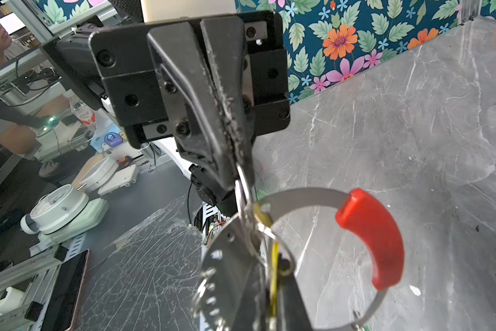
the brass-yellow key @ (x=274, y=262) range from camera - 8.2 cm
